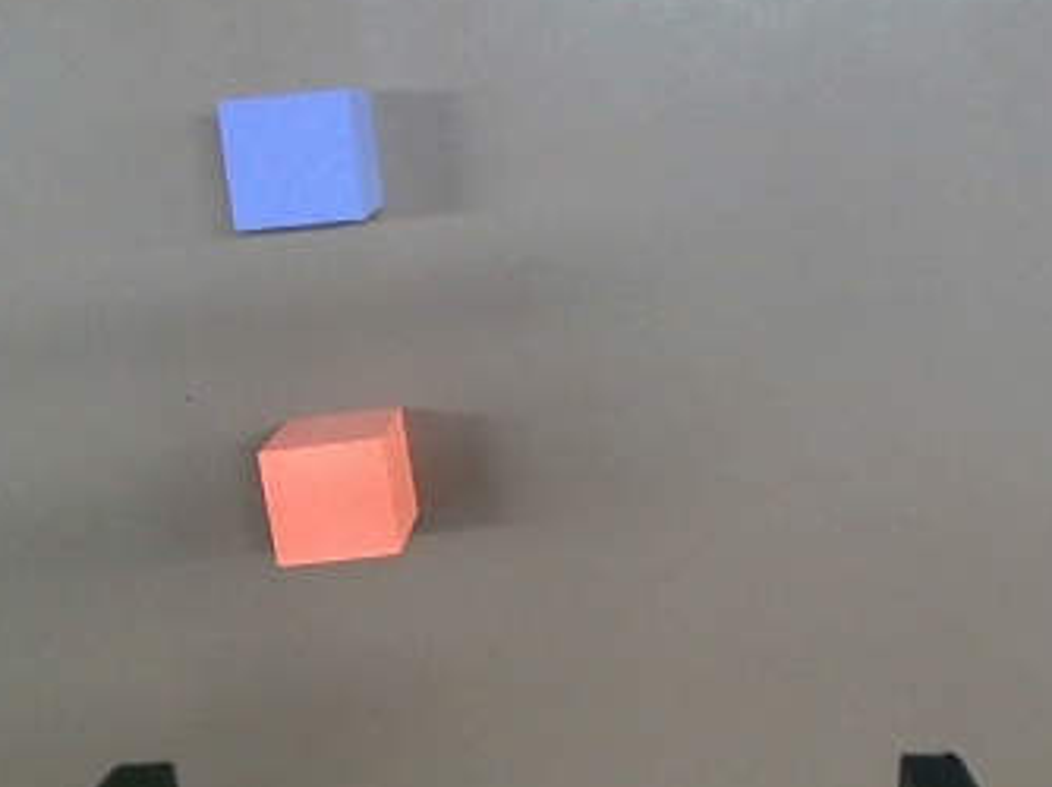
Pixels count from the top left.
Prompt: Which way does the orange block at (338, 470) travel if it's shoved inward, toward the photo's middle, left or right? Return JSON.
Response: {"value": "right"}

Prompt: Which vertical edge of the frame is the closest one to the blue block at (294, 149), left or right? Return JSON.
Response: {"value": "left"}

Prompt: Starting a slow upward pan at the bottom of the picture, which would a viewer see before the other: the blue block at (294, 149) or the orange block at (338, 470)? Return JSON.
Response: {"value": "the orange block"}

